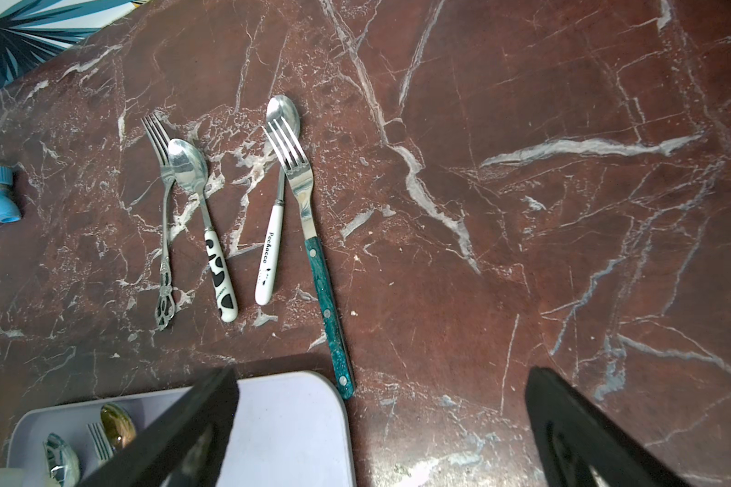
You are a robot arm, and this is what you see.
Which way should the camera pan to push the cow-pattern handle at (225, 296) out of the frame as quickly as possible: right or left?
A. right
B. left
A. right
Would pushing the cow-pattern handle toward the gripper mean moving it leftward in the camera's view?
A. no
B. yes
A. no
Would a person facing the camera see the teal-handled fork at (280, 134) to the left of the ornate fork at (164, 313)?
A. no
B. yes
B. yes
If the wrist camera were remounted upside down, on which side of the ornate fork at (164, 313) would the gripper show up in its photos, right or left?
A. right
B. left
B. left
In pixel coordinates with the origin at the top-left and y increasing downward, which has the larger y value: the cow-pattern handle or the teal-handled fork at (280, 134)?
A. the teal-handled fork
B. the cow-pattern handle
B. the cow-pattern handle
